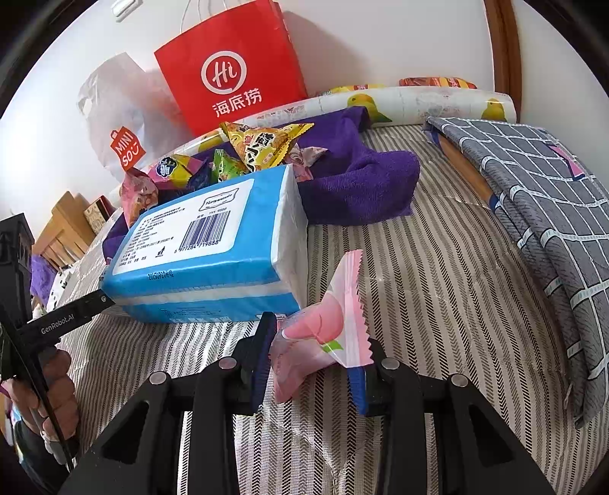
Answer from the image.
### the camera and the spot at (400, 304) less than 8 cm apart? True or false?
False

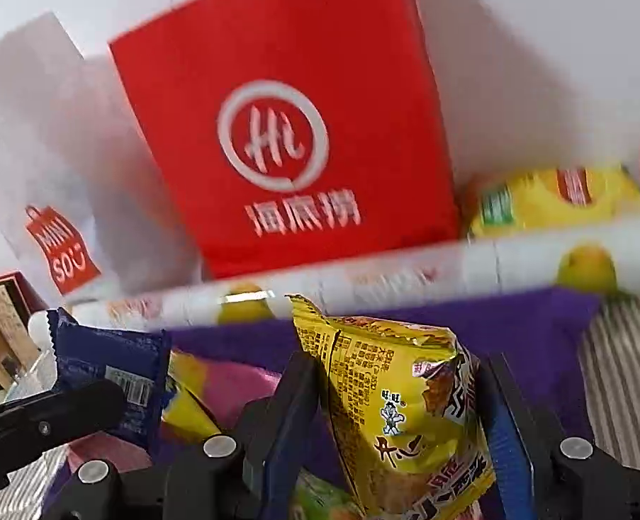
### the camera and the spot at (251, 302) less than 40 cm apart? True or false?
True

